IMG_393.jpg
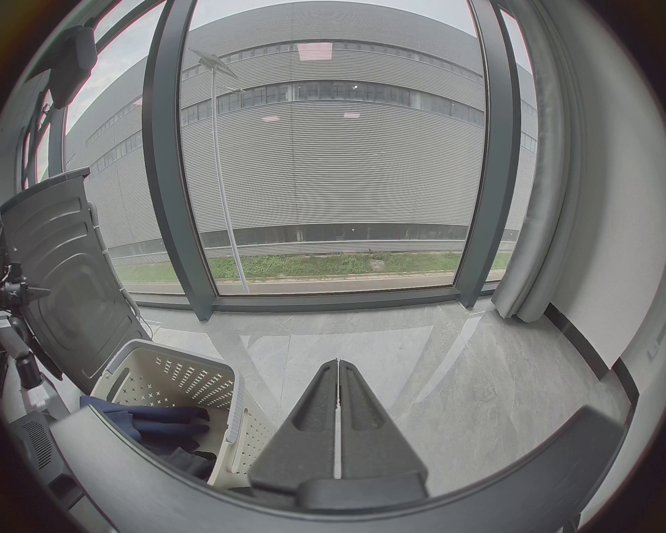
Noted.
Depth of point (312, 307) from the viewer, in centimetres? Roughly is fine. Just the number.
91

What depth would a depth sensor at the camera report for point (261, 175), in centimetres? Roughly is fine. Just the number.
67

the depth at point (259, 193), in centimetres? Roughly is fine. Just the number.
71

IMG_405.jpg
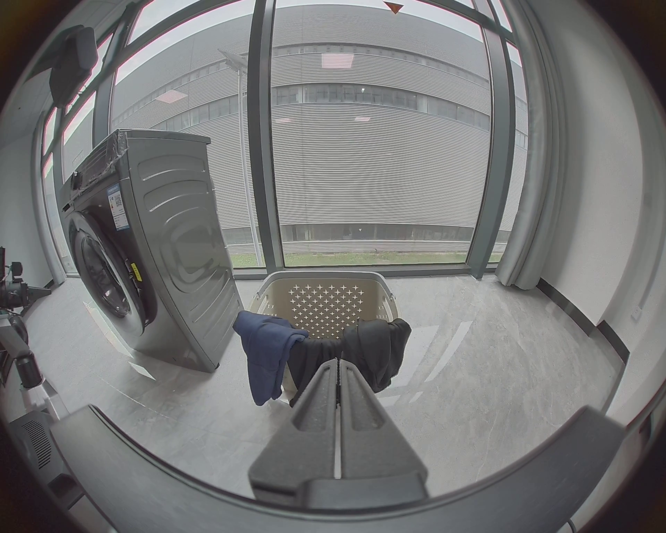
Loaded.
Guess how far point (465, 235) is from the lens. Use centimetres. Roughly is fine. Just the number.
118

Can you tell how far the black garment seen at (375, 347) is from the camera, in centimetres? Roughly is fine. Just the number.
35

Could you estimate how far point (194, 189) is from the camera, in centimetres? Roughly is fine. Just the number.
50

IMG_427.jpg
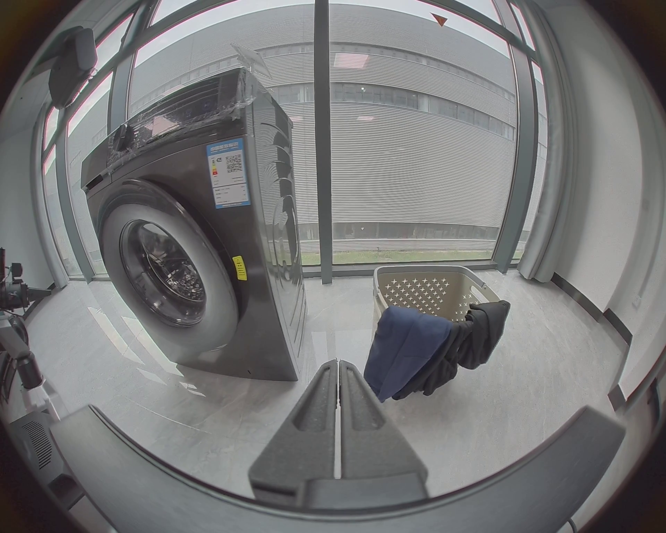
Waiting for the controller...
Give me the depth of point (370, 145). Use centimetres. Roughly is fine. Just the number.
90

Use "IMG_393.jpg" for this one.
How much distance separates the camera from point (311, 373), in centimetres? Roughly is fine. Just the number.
62

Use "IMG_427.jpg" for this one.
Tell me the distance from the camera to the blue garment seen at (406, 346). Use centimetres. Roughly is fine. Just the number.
36

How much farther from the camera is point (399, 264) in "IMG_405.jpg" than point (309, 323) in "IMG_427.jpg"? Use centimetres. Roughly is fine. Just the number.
43

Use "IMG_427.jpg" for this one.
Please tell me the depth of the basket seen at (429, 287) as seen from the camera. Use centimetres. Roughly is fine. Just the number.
63

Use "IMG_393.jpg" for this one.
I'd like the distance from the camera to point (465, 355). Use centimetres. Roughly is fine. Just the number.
63

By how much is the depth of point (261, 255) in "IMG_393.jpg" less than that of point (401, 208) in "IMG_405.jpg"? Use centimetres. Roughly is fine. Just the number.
23

